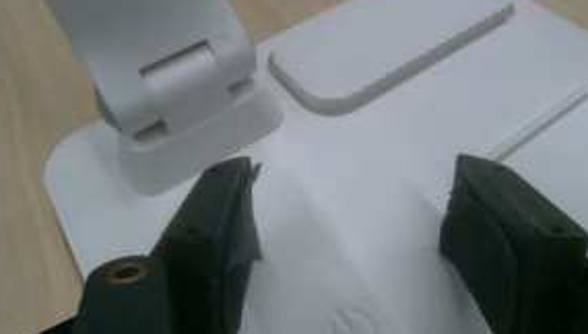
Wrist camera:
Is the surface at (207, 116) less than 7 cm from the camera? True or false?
false

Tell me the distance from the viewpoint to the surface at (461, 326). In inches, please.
roughly 3.7 in

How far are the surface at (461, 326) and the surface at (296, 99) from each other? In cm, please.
roughly 7.8 cm

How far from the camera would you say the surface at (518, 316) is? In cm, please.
roughly 6.9 cm

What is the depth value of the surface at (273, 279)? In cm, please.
roughly 10.4 cm

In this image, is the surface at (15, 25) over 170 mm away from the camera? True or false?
true

